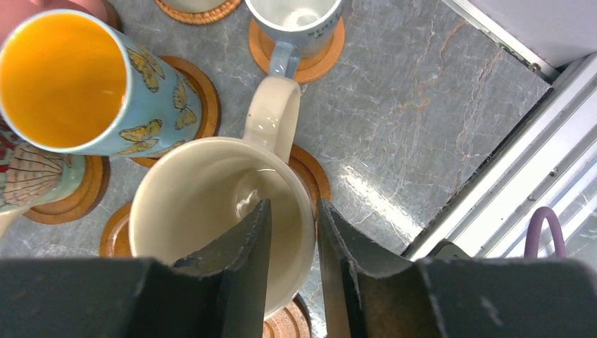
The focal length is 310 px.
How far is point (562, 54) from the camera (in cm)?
29.7
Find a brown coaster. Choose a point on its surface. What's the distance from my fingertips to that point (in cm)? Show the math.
Where the fingertips would meet: pixel (294, 205), depth: about 14.9 cm
Brown coaster: pixel (65, 210), depth: about 29.9 cm
Forward = object depth - fingertip depth = 29.9 - 14.9 = 15.0 cm
Right of the fingertips: about -22.9 cm
Down from the fingertips: about 2.3 cm
Straight-line distance = sqrt(forward^2 + right^2 + down^2) = sqrt(15.0^2 + (-22.9)^2 + 2.3^2) = 27.5 cm
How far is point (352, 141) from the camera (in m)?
0.285
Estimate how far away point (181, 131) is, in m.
0.249
